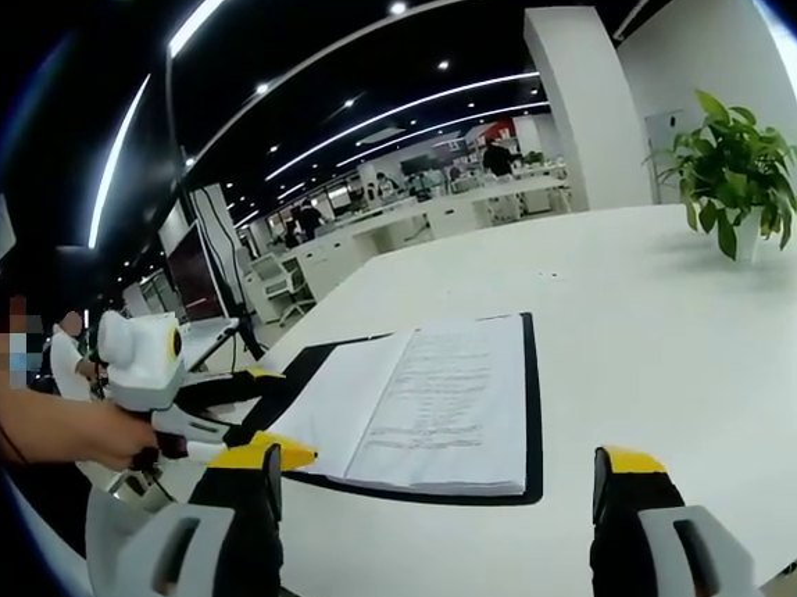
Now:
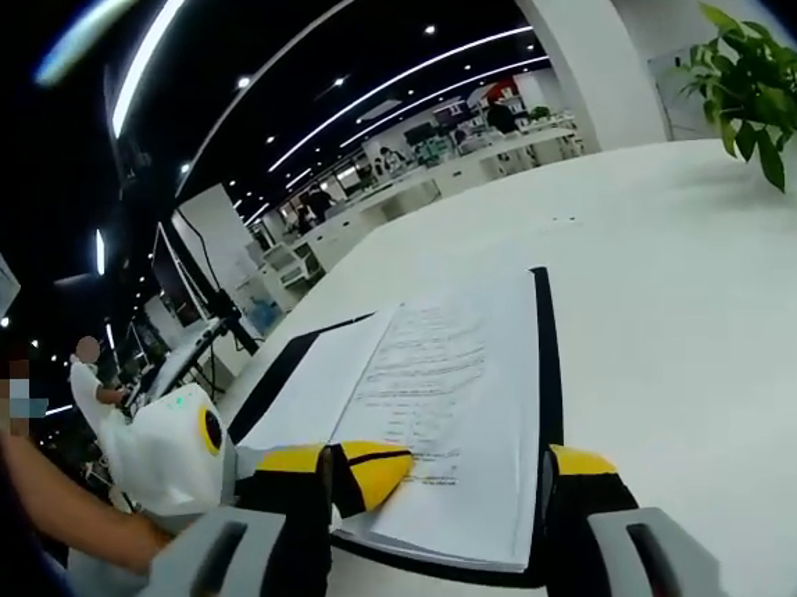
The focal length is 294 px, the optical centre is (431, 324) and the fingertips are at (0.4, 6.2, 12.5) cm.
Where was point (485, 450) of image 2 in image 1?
[489, 444]
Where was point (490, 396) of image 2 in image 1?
[493, 398]
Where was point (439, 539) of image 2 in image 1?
[462, 479]
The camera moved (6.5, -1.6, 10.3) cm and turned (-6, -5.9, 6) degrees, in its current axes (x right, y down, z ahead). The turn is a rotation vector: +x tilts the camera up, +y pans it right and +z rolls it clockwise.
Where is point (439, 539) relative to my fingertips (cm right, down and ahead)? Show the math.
Match in image 1: (462, 479)
Lens distortion: too large to triangulate
Depth ≈ 13.3 cm
Right of the camera ≈ 0.5 cm
Down from the camera ≈ 12.1 cm
From the fingertips = (right, down, depth) - fingertips = (0.5, 12.1, 13.3) - (0.4, 6.2, 12.5) = (0.1, 5.9, 0.8) cm
Between the fingers? no
